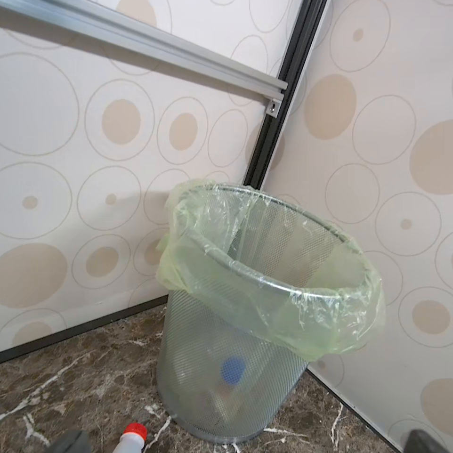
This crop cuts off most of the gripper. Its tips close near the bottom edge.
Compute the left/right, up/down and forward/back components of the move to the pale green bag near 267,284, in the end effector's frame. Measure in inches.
Move 0.9 inches to the right, 2.4 inches down and 7.9 inches forward.
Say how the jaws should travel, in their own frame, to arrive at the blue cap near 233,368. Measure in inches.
The fingertips will meet the blue cap near 233,368 after a gripper-frame move of 0.4 inches to the left, 7.4 inches down and 9.2 inches forward.
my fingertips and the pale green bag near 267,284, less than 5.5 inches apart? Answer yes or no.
no
